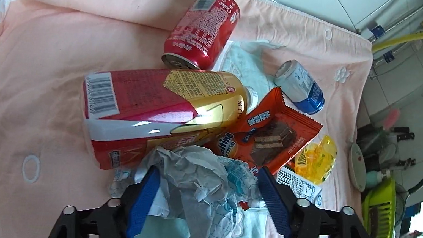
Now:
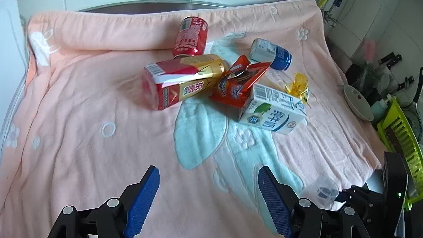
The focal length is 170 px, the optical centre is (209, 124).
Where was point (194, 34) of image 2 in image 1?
[214, 25]
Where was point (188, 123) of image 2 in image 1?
hidden
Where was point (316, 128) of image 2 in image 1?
hidden
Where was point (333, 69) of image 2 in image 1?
[352, 125]
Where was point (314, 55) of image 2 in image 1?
[342, 103]
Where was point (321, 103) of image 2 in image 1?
hidden
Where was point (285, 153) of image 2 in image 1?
out of view
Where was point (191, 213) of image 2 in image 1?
out of view
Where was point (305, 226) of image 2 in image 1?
on the gripper
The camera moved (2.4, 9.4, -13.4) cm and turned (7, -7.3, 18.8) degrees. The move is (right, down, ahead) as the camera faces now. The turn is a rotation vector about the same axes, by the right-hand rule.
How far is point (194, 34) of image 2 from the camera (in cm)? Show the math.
Match in image 1: (214, 25)
Lens distortion: too large to triangulate
Depth by eye ≈ 30.8 cm
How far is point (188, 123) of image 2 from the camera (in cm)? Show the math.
Match in image 1: hidden, so can't triangulate
Depth by eye ≈ 27.1 cm
